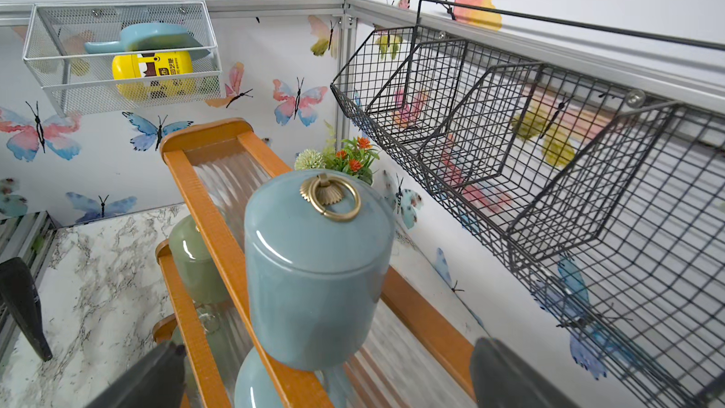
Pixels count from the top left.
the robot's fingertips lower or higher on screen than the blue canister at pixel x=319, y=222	Lower.
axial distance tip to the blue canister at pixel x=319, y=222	2.0 in.
